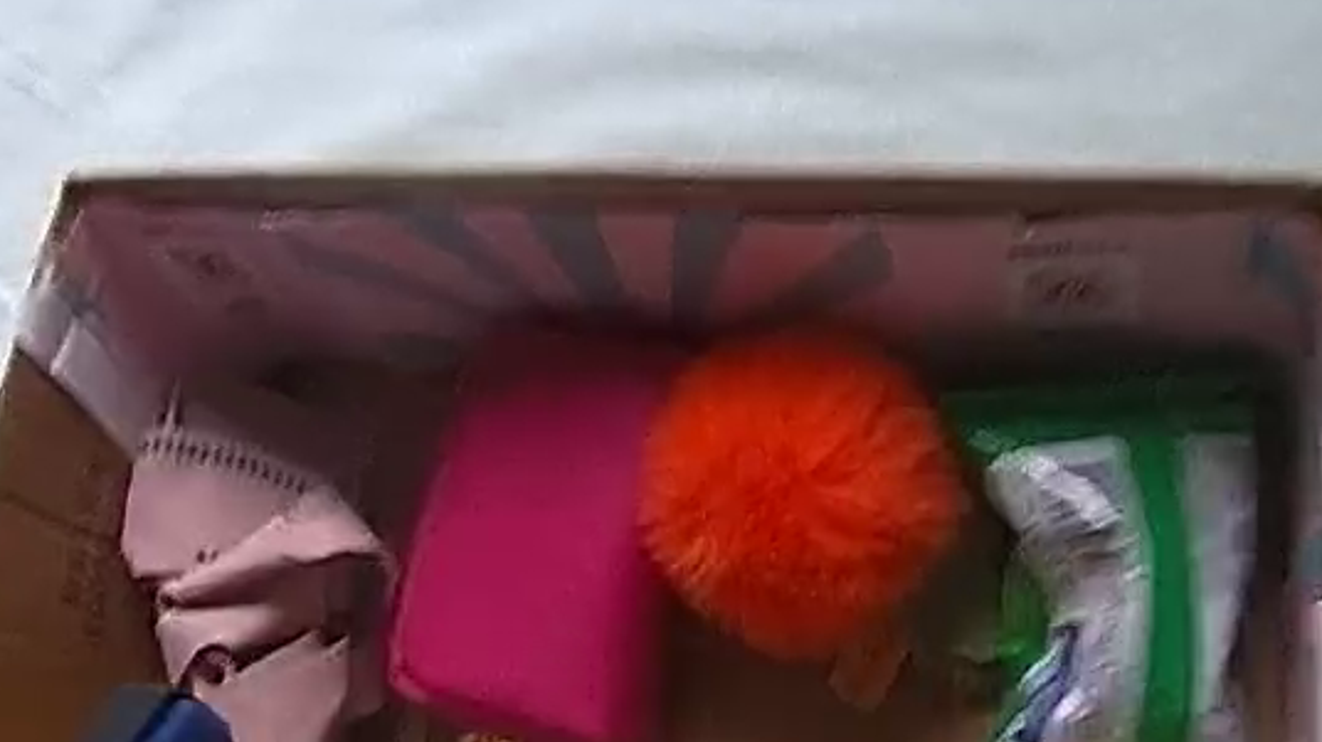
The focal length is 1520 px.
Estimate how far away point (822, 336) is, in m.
0.343
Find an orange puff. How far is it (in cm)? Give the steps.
Location: (802, 489)
Opposite edges: (706, 620), (884, 354)
Size in the image = sqrt((884 - 706)**2 + (620 - 354)**2) = 320 px
Physical size ~ 7.1 cm
Depth = focal length * physical size / size in the image = 1520 * 7.1 / 320 = 33.7 cm
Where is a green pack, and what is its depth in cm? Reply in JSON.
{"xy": [1130, 489], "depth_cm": 32.0}
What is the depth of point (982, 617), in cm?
34.8
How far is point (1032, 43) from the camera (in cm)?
43.1
